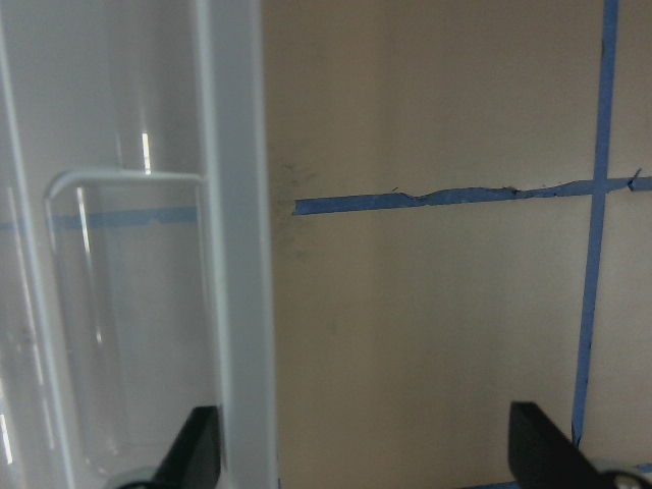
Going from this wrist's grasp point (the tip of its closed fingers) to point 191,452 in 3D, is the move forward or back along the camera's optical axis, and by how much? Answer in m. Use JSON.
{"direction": "back", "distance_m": 0.043}

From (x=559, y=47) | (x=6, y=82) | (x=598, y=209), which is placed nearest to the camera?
(x=6, y=82)

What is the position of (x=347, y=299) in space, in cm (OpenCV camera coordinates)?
(1.1, 4.0, 32.5)

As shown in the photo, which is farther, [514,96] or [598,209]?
[598,209]

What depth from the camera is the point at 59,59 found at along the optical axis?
0.271 m

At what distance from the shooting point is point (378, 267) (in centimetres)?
32.2

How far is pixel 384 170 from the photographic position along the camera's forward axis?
0.307m

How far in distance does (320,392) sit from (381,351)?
0.053 meters

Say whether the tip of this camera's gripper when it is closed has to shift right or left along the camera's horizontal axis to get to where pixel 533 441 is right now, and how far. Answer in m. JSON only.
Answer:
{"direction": "right", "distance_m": 0.044}

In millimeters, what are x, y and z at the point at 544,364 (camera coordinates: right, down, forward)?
(160, 93, 354)

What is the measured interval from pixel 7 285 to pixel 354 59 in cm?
26.0

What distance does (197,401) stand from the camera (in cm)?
33.1

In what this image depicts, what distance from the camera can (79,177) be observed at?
287 millimetres

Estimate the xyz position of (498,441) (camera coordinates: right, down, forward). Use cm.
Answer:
(13.0, 15.6, 36.6)

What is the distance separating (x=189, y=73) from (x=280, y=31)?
60 millimetres

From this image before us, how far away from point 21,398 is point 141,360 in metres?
0.084

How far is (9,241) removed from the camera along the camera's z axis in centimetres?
29.2

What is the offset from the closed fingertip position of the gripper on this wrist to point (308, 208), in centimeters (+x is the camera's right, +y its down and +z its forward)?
(-2.7, -8.2, 14.8)

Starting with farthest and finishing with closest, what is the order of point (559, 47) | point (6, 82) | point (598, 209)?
1. point (598, 209)
2. point (559, 47)
3. point (6, 82)

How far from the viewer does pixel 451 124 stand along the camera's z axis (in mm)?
304

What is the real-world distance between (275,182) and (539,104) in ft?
0.589

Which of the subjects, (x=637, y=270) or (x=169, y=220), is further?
(x=637, y=270)

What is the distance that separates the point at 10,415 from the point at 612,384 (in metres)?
0.440

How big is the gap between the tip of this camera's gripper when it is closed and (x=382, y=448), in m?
0.221

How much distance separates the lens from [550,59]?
0.988ft

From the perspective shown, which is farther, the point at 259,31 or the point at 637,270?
the point at 637,270

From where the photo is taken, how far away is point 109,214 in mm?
294
